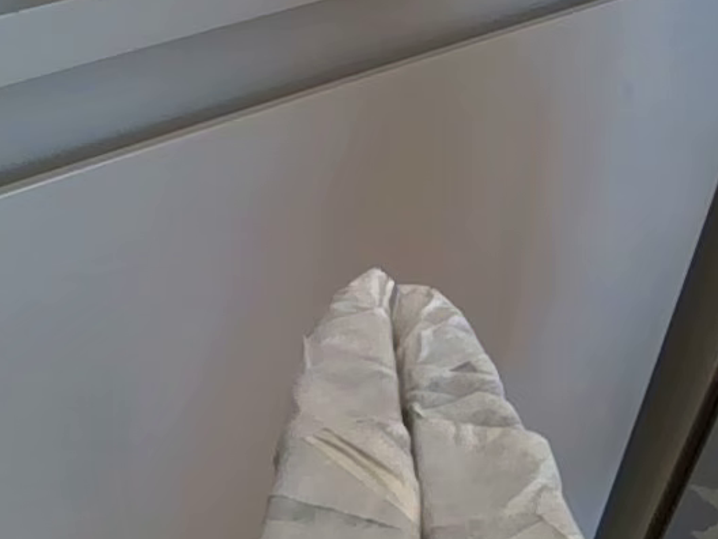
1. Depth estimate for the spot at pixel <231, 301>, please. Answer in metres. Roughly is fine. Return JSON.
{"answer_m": 0.25}
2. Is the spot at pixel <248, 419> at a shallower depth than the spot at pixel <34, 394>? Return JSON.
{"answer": false}
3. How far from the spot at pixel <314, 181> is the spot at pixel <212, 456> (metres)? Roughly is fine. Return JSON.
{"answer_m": 0.09}
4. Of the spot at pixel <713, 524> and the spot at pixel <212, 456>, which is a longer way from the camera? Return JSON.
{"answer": "spot at pixel <713, 524>"}
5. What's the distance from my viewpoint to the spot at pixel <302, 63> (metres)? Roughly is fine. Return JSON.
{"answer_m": 0.26}
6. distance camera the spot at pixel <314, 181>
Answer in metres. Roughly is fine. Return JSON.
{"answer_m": 0.26}
